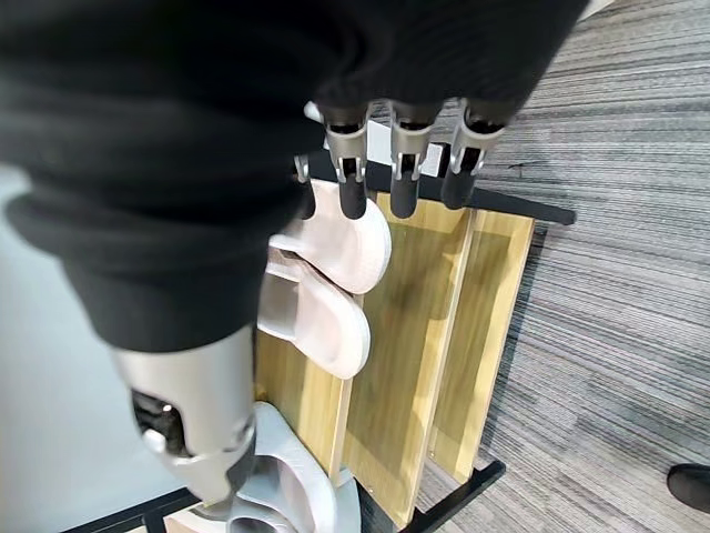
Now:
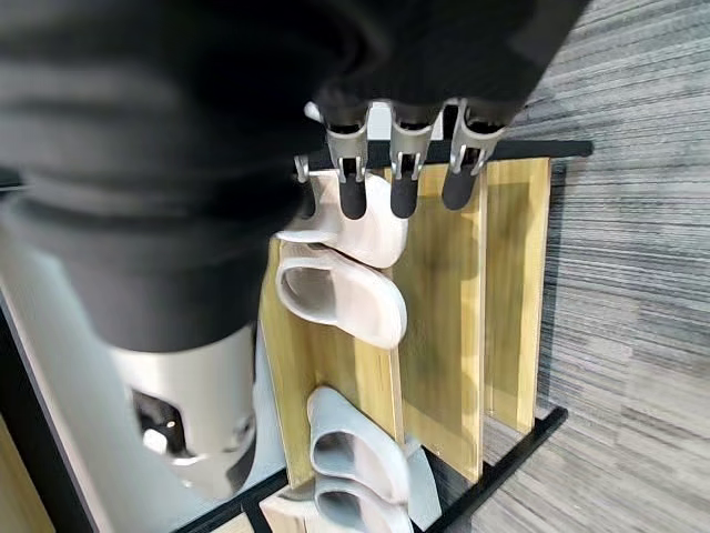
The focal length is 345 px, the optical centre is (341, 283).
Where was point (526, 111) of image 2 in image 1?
[519, 168]
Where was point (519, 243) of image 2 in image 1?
[491, 293]
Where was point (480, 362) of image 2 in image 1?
[432, 404]
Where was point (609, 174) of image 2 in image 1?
[585, 247]
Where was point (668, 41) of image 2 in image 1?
[663, 137]
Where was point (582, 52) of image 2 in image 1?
[583, 128]
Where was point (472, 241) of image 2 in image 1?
[447, 282]
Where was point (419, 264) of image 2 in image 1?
[391, 295]
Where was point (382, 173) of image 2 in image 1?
[374, 197]
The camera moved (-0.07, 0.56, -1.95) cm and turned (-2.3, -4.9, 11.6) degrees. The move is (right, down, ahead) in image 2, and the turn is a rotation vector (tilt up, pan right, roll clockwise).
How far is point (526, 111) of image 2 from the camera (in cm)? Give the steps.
In image 1: (519, 168)
Lens distortion: small
Without the rotation = (519, 168) rotated by (2.3, 4.9, -11.6) degrees = (531, 108)
Shift in x = 531 − 526 = 5 px, too small to triangulate
Depth by eye ≈ 63.0 cm
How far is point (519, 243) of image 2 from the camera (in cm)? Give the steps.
In image 1: (491, 293)
Lens distortion: small
Without the rotation = (491, 293) rotated by (2.3, 4.9, -11.6) degrees = (525, 245)
Shift in x = 525 − 519 = 6 px, too small to triangulate
Depth by eye ≈ 60.0 cm
